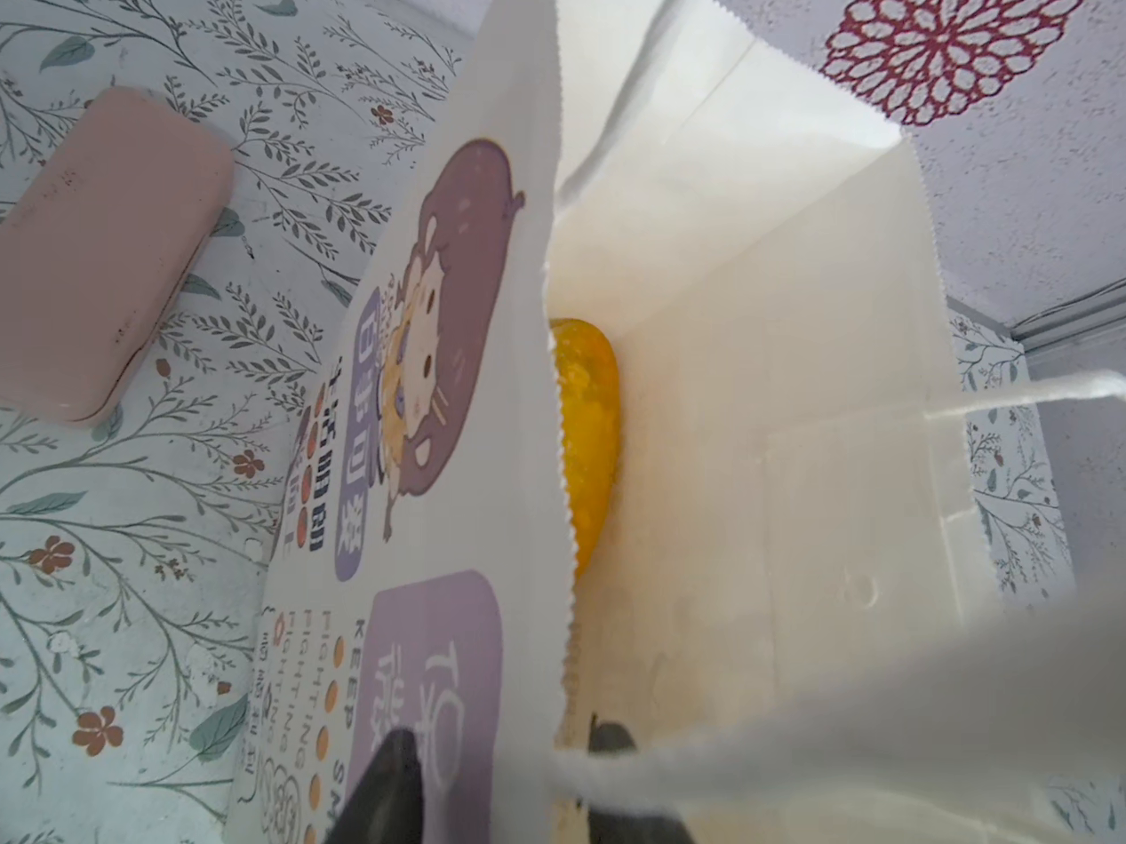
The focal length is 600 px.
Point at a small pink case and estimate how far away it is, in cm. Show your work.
Position in the image: (43, 326)
Opposite edges: (1, 402), (165, 106)
Span in pixels = sqrt((165 - 1)^2 + (402 - 106)^2) = 338 px
Actual span ≈ 16.3 cm
Distance from the camera = focal length * actual span / span in pixels = 600 * 16.3 / 338 = 28.9 cm
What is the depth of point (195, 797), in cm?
27.1
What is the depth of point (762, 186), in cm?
17.7
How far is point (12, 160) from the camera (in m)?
0.308
